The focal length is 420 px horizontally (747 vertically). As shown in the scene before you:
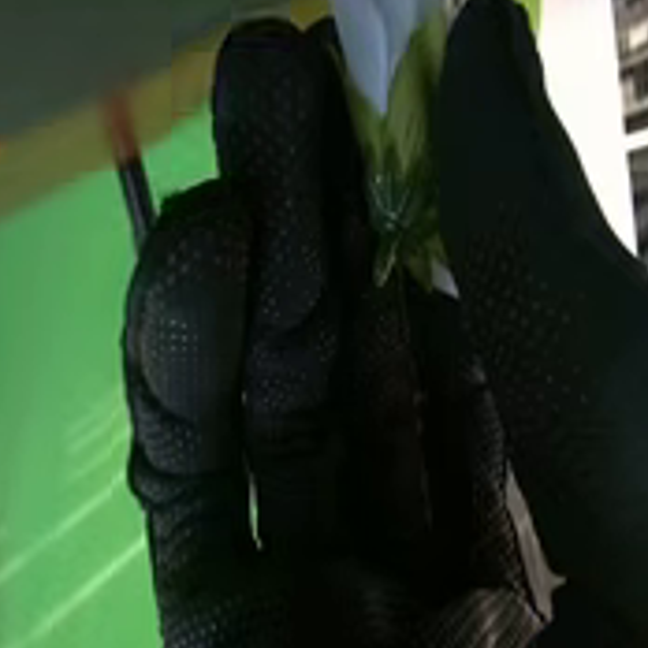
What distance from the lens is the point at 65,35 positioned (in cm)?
19.6

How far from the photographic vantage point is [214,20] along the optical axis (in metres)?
0.24

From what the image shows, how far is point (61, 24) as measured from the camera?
19.0cm

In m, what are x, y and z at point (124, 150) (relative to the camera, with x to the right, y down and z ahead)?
(-0.158, -0.077, 0.348)

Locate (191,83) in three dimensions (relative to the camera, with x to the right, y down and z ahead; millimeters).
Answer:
(-88, -90, 291)

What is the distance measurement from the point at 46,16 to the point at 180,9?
58 mm

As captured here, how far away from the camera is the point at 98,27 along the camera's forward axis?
0.662 feet

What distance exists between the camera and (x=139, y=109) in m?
0.28

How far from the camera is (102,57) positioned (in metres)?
0.22

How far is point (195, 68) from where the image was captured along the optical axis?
273 mm

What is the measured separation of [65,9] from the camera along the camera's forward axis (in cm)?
18.5
